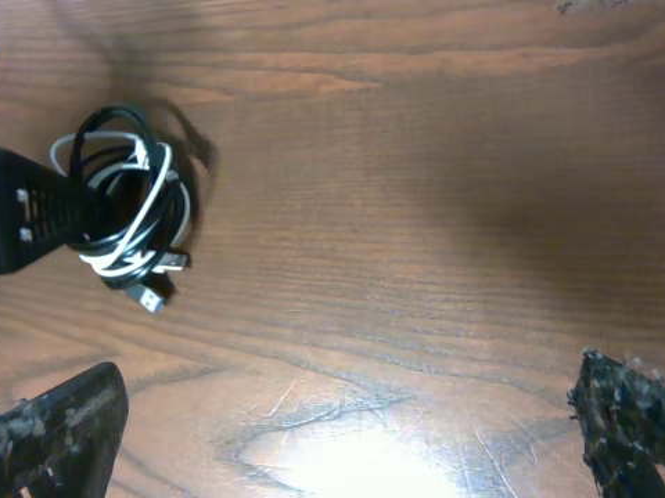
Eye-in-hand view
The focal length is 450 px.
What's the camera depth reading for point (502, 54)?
25.4 centimeters

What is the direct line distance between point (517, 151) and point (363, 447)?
17.7 centimeters

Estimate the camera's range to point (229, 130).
30.7 centimeters

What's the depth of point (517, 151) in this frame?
23.9 centimeters

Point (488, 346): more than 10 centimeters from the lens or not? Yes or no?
yes

